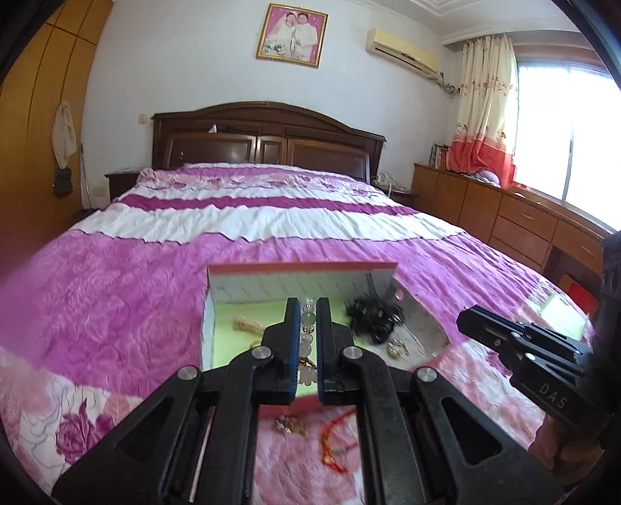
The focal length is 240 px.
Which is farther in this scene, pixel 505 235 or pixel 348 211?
pixel 505 235

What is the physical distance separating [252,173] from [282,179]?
22.2 cm

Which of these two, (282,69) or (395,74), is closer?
(282,69)

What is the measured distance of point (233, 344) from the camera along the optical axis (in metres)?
0.269

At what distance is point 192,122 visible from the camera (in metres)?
1.577

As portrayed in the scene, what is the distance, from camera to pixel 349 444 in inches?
6.42

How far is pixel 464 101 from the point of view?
1.630 m

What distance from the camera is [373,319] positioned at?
0.297 m

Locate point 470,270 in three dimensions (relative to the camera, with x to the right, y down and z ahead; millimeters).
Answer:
(440, 60, 532)

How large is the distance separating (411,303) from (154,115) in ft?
7.104

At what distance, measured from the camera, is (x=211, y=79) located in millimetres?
1485

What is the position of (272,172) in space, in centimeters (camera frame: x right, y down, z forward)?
(-21.6, -47.6, 143.5)

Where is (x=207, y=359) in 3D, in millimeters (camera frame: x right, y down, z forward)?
(-102, 114, 211)

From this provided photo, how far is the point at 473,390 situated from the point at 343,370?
27.9 centimetres

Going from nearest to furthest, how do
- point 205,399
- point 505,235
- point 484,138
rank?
point 205,399
point 505,235
point 484,138

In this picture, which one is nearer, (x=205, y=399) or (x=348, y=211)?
(x=205, y=399)

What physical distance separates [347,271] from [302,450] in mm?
236

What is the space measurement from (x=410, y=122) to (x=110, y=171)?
9.705ft

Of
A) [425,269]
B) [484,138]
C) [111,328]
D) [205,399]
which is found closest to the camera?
[205,399]

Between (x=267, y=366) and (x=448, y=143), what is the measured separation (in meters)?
2.936

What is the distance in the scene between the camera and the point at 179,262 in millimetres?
389

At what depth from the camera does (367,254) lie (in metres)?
0.567

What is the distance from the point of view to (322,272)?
32.0 centimetres
